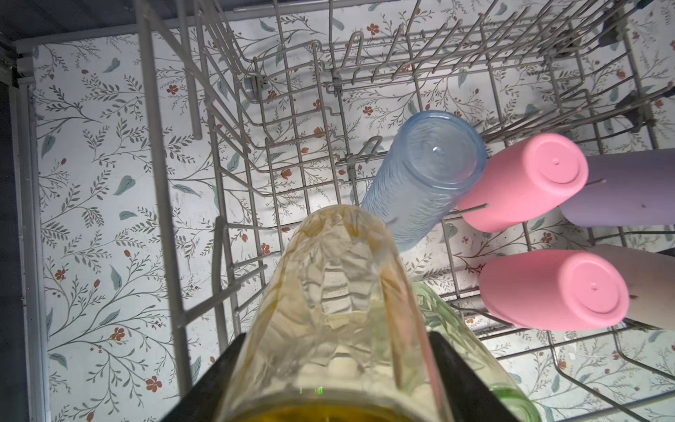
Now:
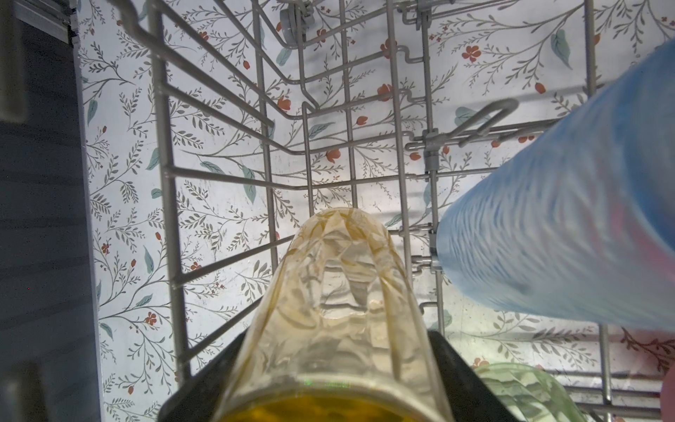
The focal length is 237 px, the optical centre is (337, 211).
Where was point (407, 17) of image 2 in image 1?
[328, 89]
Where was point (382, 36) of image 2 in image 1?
[314, 97]
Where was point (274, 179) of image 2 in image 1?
[241, 194]
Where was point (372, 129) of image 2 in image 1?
[312, 156]
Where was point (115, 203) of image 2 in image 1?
[75, 228]
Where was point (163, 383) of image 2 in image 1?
[132, 397]
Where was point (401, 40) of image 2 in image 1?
[326, 102]
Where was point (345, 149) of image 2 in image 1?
[295, 169]
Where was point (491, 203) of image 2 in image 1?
[376, 182]
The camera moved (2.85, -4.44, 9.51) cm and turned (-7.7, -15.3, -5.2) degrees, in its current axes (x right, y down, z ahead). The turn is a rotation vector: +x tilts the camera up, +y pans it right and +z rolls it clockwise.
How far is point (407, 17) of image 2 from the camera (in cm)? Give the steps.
Match in image 1: (328, 89)
Lens distortion: small, but non-square pixels can throw off triangulation
Depth by eye ≈ 22.4 cm
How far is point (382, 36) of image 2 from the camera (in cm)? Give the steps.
Match in image 1: (314, 97)
Lens distortion: small, but non-square pixels can throw off triangulation
Depth by eye ≈ 22.9 cm
